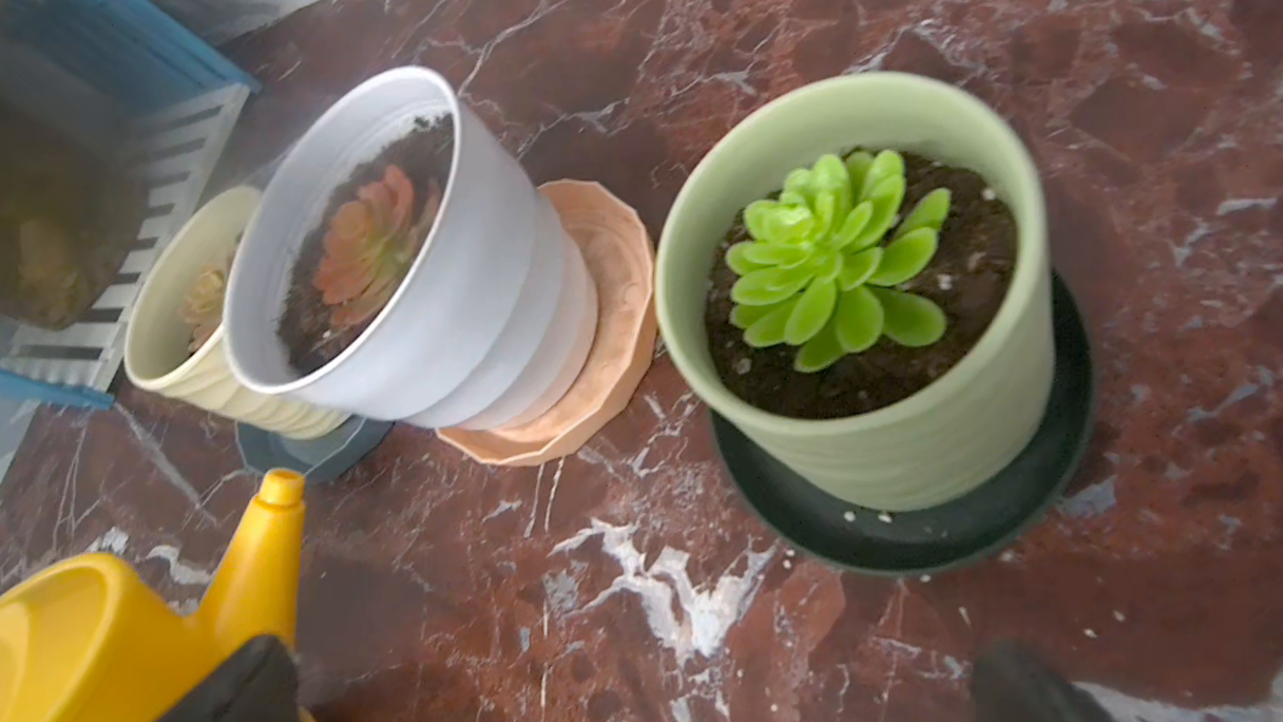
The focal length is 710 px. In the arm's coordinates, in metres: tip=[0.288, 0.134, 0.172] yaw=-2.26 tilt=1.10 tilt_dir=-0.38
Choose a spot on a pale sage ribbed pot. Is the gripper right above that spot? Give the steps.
Pale sage ribbed pot: pixel (911, 455)
Spot straight below the gripper: (913, 706)
Gap right in the picture: about 0.024 m
Gap up in the picture: about 0.050 m
Picture right, in the arm's axes = (cos(yaw), sin(yaw)) = (cos(-2.26), sin(-2.26)) = (-0.636, -0.772)
Picture up, in the arm's axes = (-sin(yaw), cos(yaw)) = (0.772, -0.636)
Move = gap right * picture right + gap up * picture up = 0.024 * (-0.636, -0.772) + 0.050 * (0.772, -0.636) = (0.023, -0.050) m
New position = tip + move = (0.288, 0.134) + (0.023, -0.050) = (0.311, 0.084) m
Length of the move = sqrt(0.023^2 + (-0.050)^2) = 0.055 m
Lined up (within 0.02 m)? 0.055 >= 0.02, so no
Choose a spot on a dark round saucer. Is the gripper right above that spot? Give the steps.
Dark round saucer: pixel (932, 538)
Spot straight below the gripper: (913, 706)
Gap right in the picture: about 0.015 m
Gap up in the picture: about 0.043 m
Picture right, in the arm's axes = (cos(yaw), sin(yaw)) = (cos(-2.26), sin(-2.26)) = (-0.636, -0.772)
Picture up, in the arm's axes = (-sin(yaw), cos(yaw)) = (0.772, -0.636)
Move = gap right * picture right + gap up * picture up = 0.015 * (-0.636, -0.772) + 0.043 * (0.772, -0.636) = (0.024, -0.039) m
New position = tip + move = (0.288, 0.134) + (0.024, -0.039) = (0.312, 0.095) m
Length of the move = sqrt(0.024^2 + (-0.039)^2) = 0.046 m
Lined up (within 0.02 m)? 0.046 >= 0.02, so no
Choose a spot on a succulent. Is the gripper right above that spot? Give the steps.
Succulent: pixel (819, 266)
Spot straight below the gripper: (913, 706)
Gap right in the picture: about 0.013 m (as if seen from straight overhead; perspective puts the point's pixel left of the landing spot)
Gap up in the picture: about 0.095 m
Picture right, in the arm's axes = (cos(yaw), sin(yaw)) = (cos(-2.26), sin(-2.26)) = (-0.636, -0.772)
Picture up, in the arm's axes = (-sin(yaw), cos(yaw)) = (0.772, -0.636)
Move = gap right * picture right + gap up * picture up = 0.013 * (-0.636, -0.772) + 0.095 * (0.772, -0.636) = (0.065, -0.070) m
New position = tip + move = (0.288, 0.134) + (0.065, -0.070) = (0.353, 0.064) m
Length of the move = sqrt(0.065^2 + (-0.070)^2) = 0.096 m
Lined up (within 0.02 m)? 0.096 >= 0.02, so no
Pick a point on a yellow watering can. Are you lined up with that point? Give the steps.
Yellow watering can: pixel (80, 684)
Spot straight below the gripper: (913, 706)
Gap right in the picture: about -0.210 m
Gap up in the picture: about 0.003 m
Picture right, in the arm's axes = (cos(yaw), sin(yaw)) = (cos(-2.26), sin(-2.26)) = (-0.636, -0.772)
Picture up, in the arm's axes = (-sin(yaw), cos(yaw)) = (0.772, -0.636)
Move = gap right * picture right + gap up * picture up = -0.210 * (-0.636, -0.772) + 0.003 * (0.772, -0.636) = (0.136, 0.160) m
New position = tip + move = (0.288, 0.134) + (0.136, 0.160) = (0.424, 0.294) m
Length of the move = sqrt(0.136^2 + 0.160^2) = 0.210 m
Lined up (within 0.02 m)? 0.210 >= 0.02, so no
